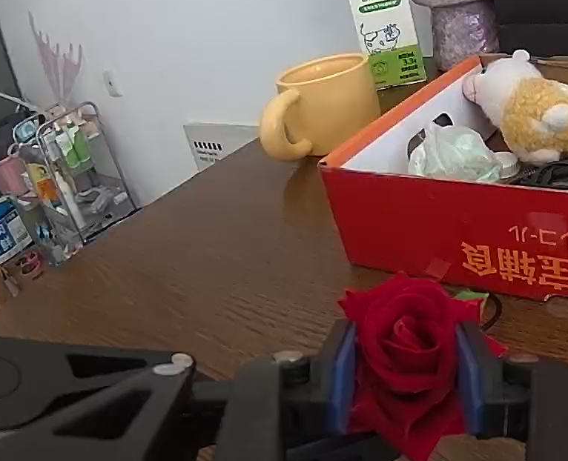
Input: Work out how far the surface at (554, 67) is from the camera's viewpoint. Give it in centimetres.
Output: 39.7
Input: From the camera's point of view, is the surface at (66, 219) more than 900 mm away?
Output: Yep.
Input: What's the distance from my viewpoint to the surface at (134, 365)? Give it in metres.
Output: 0.168
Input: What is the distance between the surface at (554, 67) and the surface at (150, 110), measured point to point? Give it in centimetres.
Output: 132.2
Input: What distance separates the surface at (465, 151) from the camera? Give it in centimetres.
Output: 32.0
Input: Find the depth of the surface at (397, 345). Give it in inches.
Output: 5.0
